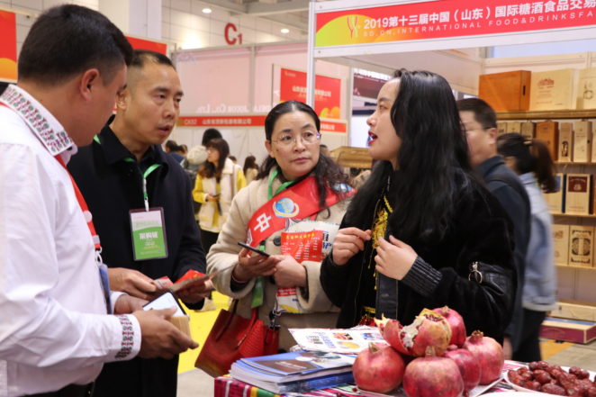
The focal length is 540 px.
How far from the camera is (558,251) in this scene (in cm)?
542

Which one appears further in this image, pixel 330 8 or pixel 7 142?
pixel 330 8

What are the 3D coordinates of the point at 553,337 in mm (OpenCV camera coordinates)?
(2470, 1342, 5270)

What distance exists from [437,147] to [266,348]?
1.04 metres

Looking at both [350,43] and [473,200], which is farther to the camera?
[350,43]

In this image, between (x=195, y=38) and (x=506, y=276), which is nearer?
(x=506, y=276)

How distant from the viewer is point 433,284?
4.78 ft

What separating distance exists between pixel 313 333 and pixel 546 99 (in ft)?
15.3

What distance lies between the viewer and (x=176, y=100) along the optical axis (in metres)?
2.03

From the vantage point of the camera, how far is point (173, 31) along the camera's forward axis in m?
13.7

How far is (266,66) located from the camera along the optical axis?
30.8 feet

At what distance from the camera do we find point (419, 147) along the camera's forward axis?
1653 millimetres

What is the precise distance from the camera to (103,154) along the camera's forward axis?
189cm

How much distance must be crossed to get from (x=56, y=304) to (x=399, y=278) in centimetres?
86

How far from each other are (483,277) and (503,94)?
4283 millimetres

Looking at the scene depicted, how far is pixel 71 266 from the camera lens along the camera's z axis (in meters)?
1.14

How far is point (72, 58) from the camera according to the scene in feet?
3.87

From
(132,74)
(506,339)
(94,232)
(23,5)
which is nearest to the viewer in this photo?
(94,232)

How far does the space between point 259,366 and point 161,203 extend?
37.9 inches

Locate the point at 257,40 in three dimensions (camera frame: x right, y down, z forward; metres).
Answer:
(-1.14, -4.49, 15.52)

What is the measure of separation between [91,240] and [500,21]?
281 cm

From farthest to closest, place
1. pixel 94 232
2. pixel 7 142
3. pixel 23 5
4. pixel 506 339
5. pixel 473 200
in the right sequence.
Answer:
pixel 23 5, pixel 506 339, pixel 473 200, pixel 94 232, pixel 7 142

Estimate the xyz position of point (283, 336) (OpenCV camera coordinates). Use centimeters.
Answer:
(-6, 55, 217)
